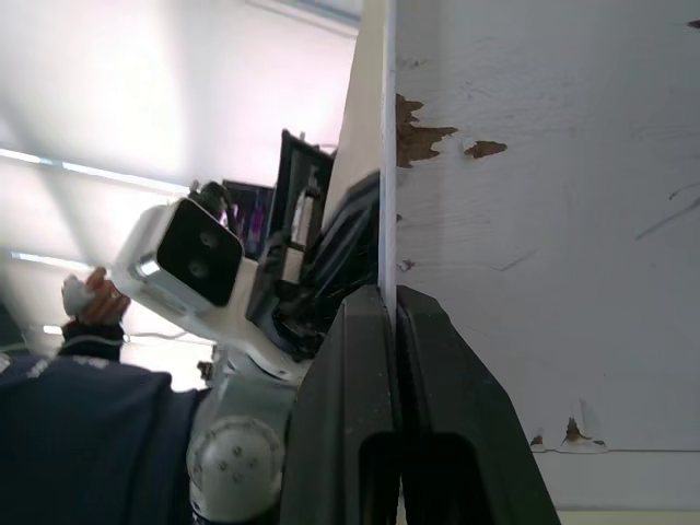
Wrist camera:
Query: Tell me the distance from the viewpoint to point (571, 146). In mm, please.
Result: 120 millimeters
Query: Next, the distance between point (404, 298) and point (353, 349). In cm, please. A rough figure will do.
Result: 2 centimeters
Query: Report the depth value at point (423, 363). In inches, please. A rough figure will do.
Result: 3 inches
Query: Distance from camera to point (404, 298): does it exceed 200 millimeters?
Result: No
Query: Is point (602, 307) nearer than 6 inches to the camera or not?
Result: Yes
